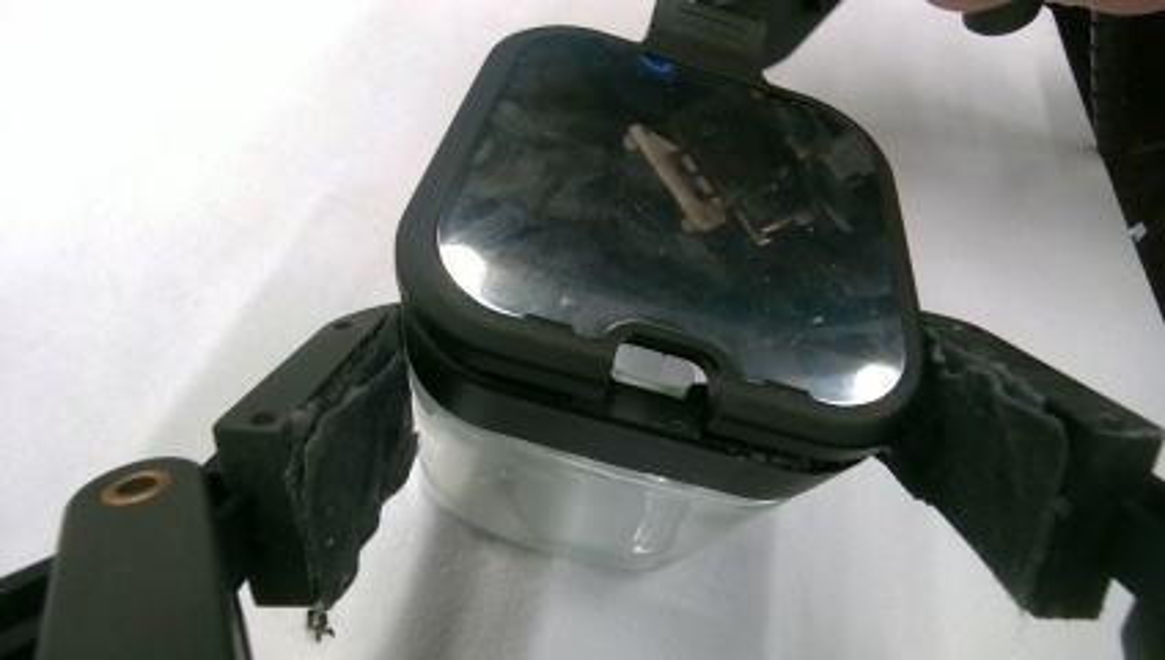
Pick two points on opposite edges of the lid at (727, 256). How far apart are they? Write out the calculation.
Real size ≈ 6.5 cm
Edge pixels: (432, 170), (915, 311)
Size in pixels = √((915 - 432)² + (311 - 170)²) = 503 px
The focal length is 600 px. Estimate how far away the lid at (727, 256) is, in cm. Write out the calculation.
Depth = focal length × real size / size in pixels = 600 × 6.5 / 503 = 7.8 cm
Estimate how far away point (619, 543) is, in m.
0.13
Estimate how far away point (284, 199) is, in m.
0.18
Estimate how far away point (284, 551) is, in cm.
6.8
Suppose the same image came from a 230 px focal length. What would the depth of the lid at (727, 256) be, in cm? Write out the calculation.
Depth = focal length × real size / size in pixels = 230 × 6.5 / 503 = 3.0 cm
